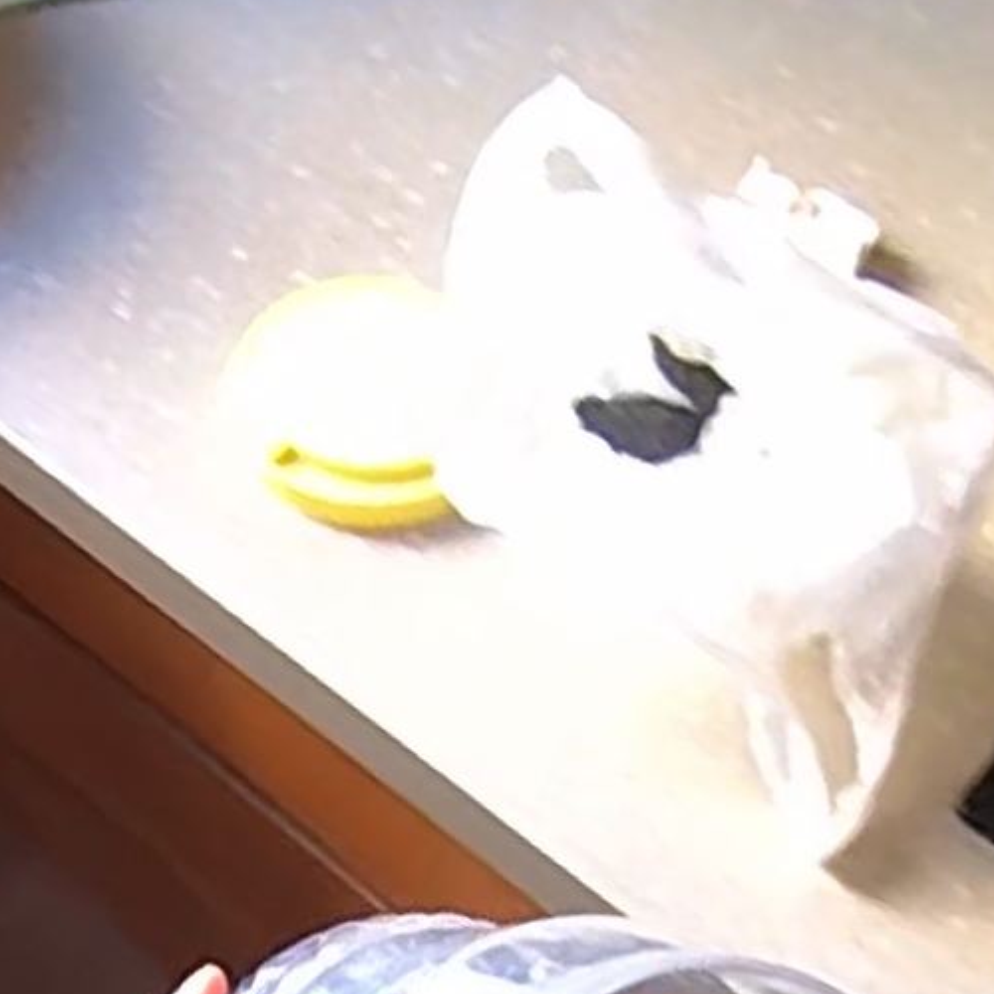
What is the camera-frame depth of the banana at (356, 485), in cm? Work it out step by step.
Edge pixels: (264, 481), (453, 507)
True size across the line of sight ≈ 7.8 cm
Apparent size = √((453 - 264)² + (507 - 481)²) = 191 px
Focal length ≈ 1560 px
Depth = focal length · true size / apparent size = 1560 · 7.8 / 191 = 63.7 cm
